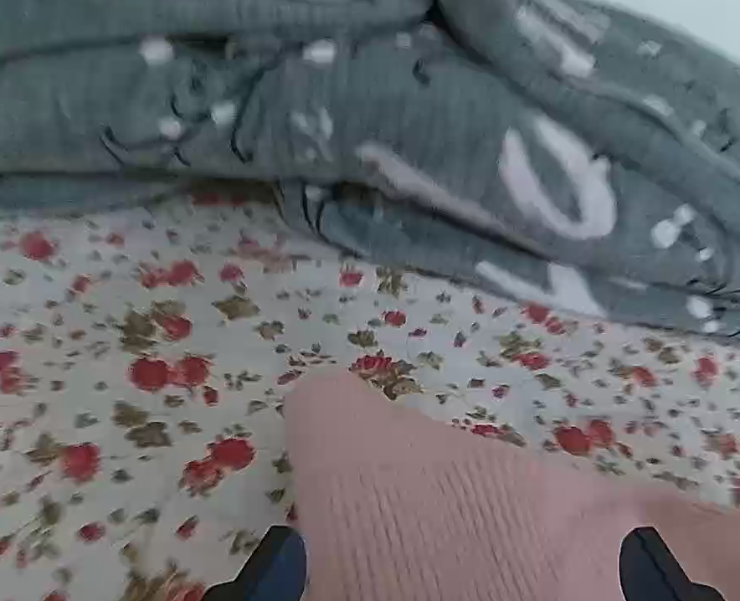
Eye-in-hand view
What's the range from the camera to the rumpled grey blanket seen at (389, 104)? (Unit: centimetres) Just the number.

28.2

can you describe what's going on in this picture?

a piece of pink ribbed fabric lies on a white sheet printed with red flowers and green leaves. behind it is a folded grey-blue blanket with white and dark markings. two dark gripper tips poke in at the bottom edge.

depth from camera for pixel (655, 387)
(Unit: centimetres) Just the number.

30.9

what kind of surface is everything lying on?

a white floral sheet, probably on a bed

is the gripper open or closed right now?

it's open, with its two dark tips spread apart.

